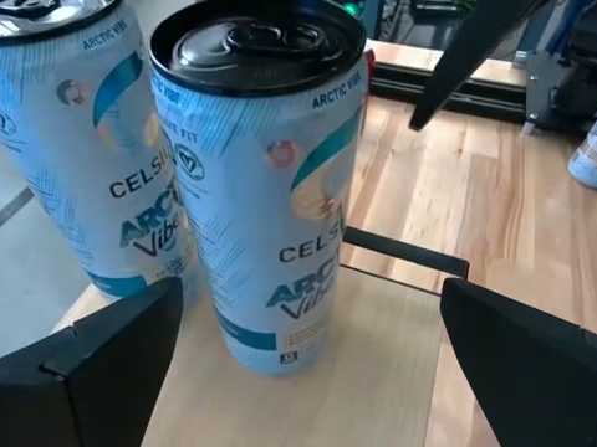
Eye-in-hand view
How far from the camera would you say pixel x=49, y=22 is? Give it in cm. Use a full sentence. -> Pixel x=49, y=22 has a depth from the camera of 10.7 cm.
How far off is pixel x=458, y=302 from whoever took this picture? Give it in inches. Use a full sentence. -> Along the camera's viewing axis, pixel x=458, y=302 is 3.9 in out.
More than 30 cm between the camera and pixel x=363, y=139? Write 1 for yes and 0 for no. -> 1
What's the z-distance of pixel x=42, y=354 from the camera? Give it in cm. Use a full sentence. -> Pixel x=42, y=354 is at a depth of 6.1 cm.
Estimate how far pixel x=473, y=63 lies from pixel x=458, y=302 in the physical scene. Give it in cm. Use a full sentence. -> The segment joining pixel x=458, y=302 and pixel x=473, y=63 has a length of 6.3 cm.
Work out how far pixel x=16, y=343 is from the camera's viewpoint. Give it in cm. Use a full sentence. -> From the lens, pixel x=16, y=343 is about 123.8 cm away.
